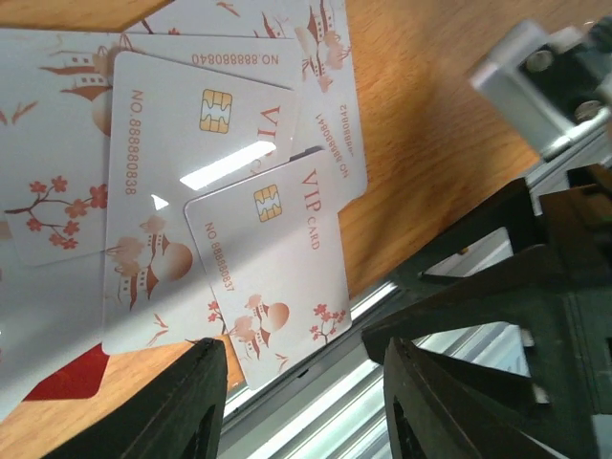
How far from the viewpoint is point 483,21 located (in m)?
0.161

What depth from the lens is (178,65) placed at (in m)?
0.101

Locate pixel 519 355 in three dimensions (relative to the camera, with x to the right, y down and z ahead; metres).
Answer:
(0.155, 0.092, 0.265)

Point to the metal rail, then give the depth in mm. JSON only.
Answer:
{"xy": [288, 416], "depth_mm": 168}

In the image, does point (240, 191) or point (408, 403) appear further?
point (240, 191)

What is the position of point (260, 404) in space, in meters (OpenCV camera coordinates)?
(-0.019, 0.081, 0.169)

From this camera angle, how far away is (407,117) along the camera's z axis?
0.504ft

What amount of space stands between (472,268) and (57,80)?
20.4 cm

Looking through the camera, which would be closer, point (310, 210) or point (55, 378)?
point (55, 378)

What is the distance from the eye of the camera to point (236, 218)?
0.124 metres

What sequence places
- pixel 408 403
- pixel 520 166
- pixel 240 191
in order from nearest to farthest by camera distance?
pixel 408 403 → pixel 240 191 → pixel 520 166

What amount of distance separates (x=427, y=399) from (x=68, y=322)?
9.7 centimetres

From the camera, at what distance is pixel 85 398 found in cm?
11.5

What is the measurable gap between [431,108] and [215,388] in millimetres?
137

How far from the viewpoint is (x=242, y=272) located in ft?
0.432

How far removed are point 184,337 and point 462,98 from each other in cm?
15.3

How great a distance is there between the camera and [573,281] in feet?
0.320

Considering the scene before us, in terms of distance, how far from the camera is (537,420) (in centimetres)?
11.9
